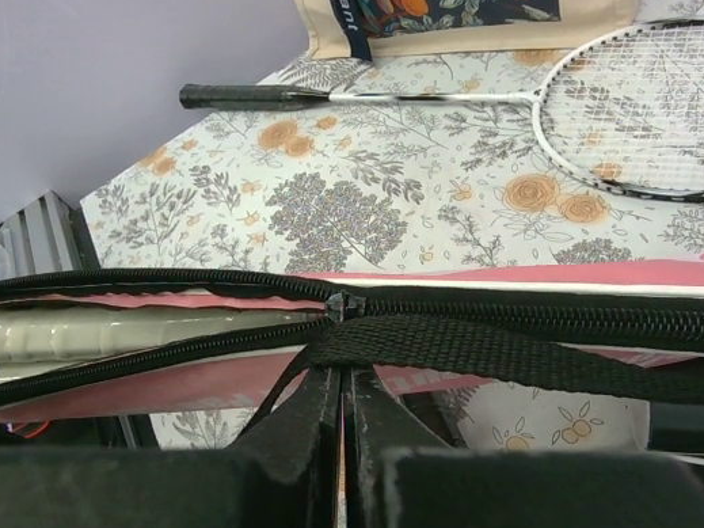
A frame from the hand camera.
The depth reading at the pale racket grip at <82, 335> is 17.6 cm.
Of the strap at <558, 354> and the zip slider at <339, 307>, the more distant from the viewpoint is the zip slider.
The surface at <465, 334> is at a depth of 12.7 cm.
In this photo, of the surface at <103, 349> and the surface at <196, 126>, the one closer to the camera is the surface at <103, 349>.
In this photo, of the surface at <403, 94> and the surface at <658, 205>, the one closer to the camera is the surface at <658, 205>.
